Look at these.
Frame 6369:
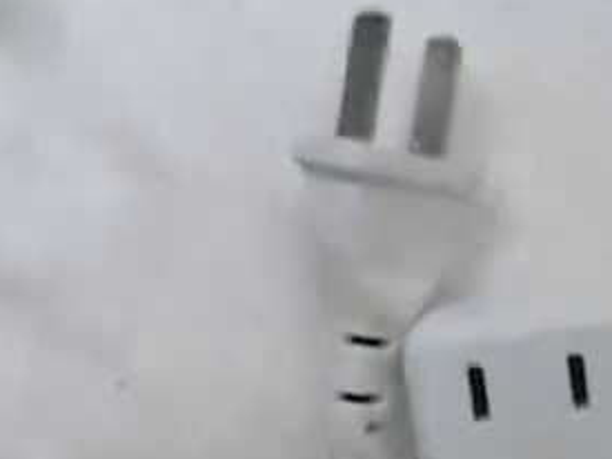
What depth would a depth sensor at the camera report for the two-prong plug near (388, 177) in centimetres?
14
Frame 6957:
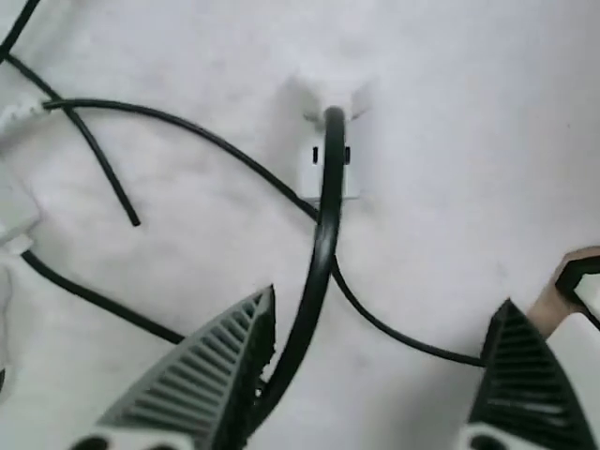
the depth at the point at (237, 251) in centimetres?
20
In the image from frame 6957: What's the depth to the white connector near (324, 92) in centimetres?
17
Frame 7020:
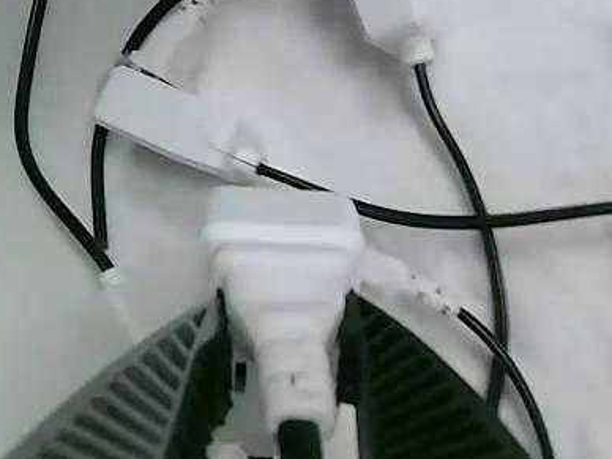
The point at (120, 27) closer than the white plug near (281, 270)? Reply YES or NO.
NO
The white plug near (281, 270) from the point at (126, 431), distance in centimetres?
4
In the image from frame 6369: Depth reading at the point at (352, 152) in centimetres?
14
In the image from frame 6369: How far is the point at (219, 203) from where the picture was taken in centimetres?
15
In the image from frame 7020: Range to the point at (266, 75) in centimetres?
25
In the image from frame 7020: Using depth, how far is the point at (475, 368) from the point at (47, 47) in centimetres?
21
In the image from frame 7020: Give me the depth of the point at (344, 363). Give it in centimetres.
12
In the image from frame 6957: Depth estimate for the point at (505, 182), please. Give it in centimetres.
18
